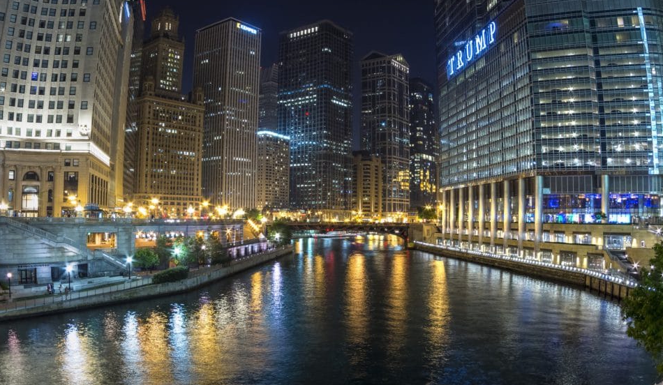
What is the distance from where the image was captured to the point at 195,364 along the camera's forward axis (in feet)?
138

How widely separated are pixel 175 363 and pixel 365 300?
117 ft

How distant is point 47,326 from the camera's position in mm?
51777

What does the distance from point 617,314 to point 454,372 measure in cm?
3416

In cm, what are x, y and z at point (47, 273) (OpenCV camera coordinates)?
(-3962, 1136, 6992)

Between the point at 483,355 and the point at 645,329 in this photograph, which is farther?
the point at 483,355

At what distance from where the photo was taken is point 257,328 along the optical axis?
180 feet

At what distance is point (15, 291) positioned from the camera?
6083 centimetres

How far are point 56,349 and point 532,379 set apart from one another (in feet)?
133

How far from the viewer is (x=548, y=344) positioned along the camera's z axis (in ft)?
162

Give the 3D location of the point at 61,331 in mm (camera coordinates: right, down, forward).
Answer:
(-26906, 13854, 49833)

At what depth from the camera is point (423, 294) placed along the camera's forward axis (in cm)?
7879

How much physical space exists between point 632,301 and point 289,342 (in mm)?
32904

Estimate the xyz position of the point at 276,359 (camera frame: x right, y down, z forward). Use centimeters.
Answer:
(-483, 1474, 4412)

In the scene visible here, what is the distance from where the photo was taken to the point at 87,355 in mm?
43223

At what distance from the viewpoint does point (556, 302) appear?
72.3m

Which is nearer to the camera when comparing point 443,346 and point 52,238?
point 443,346

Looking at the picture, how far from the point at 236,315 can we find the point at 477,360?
2990 cm

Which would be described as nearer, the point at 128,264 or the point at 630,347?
the point at 630,347

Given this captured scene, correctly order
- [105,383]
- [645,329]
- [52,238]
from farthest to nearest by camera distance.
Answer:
[52,238] → [105,383] → [645,329]

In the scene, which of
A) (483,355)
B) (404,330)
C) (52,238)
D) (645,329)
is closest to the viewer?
(645,329)

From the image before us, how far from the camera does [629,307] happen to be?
25.7 meters

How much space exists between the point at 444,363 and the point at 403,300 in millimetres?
29528
